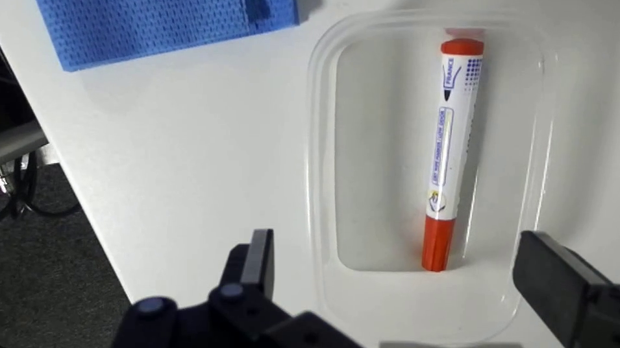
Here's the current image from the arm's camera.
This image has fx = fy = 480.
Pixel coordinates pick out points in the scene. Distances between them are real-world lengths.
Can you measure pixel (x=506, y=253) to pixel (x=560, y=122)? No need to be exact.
9 cm.
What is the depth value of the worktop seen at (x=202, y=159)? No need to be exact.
29 cm.
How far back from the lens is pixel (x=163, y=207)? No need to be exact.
30 cm.
